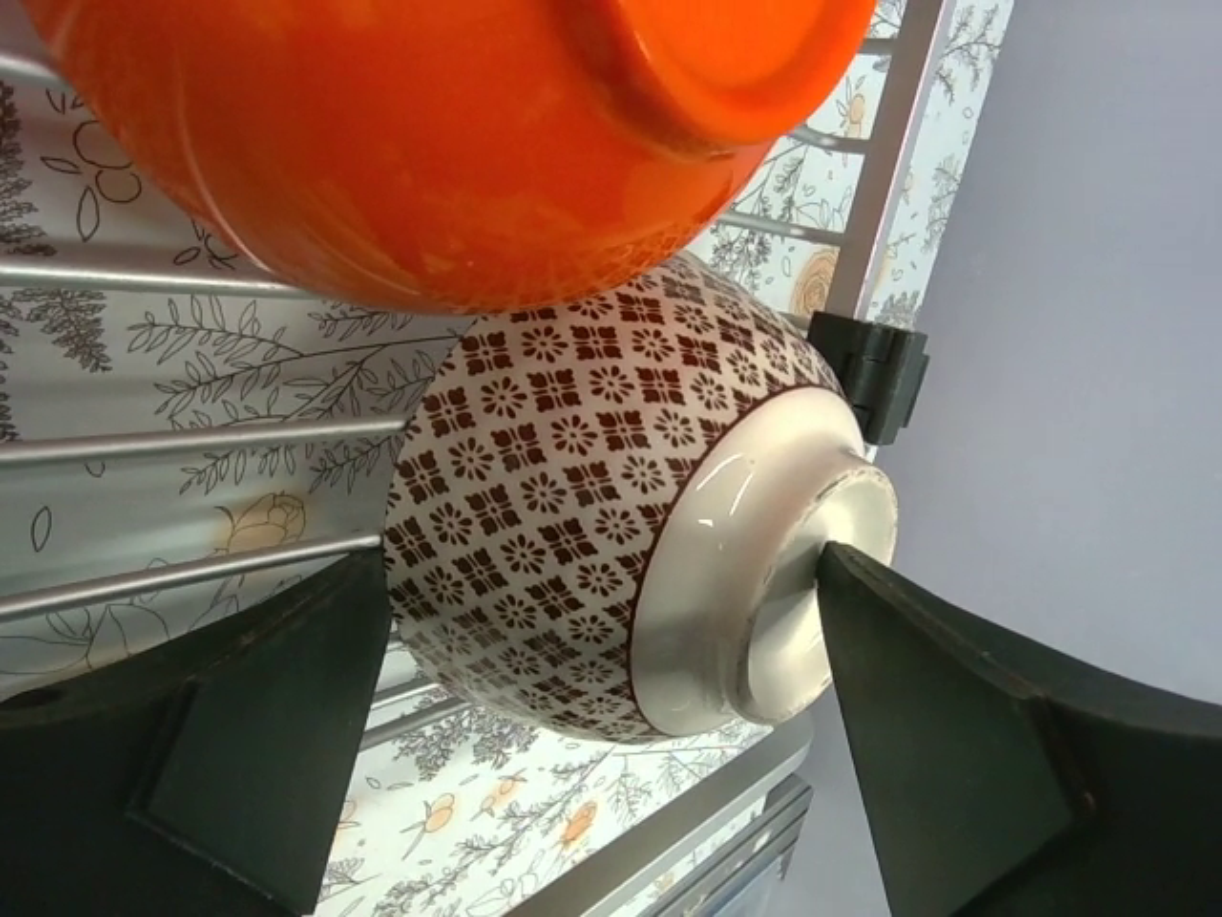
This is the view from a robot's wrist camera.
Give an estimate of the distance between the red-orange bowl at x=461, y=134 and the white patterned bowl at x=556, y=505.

About 2.1 in

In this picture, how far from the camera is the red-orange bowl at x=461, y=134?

About 2.8 in

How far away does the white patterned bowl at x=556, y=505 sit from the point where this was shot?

About 4.3 in

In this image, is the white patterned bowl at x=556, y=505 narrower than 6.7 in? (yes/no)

Yes

